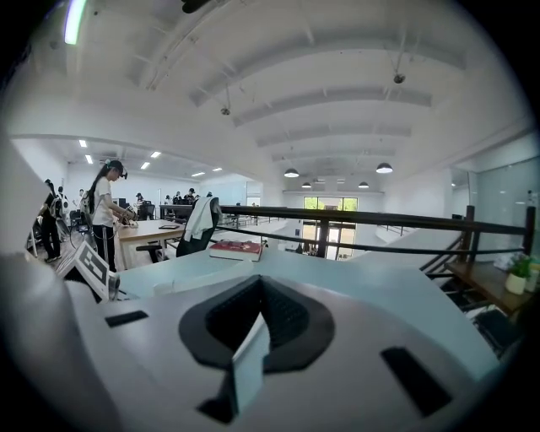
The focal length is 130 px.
The camera is separated from the surface at (325, 147) by 4.41 metres.
The camera is separated from the surface at (201, 129) by 2.72 metres.
The camera is separated from the surface at (321, 131) by 3.67 metres.
The camera is separated from the surface at (348, 127) by 3.26 metres.
The camera is separated from the surface at (319, 197) by 5.82 metres.
The camera is separated from the surface at (360, 159) by 4.37 metres.
From the viewpoint of this photo, the surface at (213, 262) is 0.57 metres away.
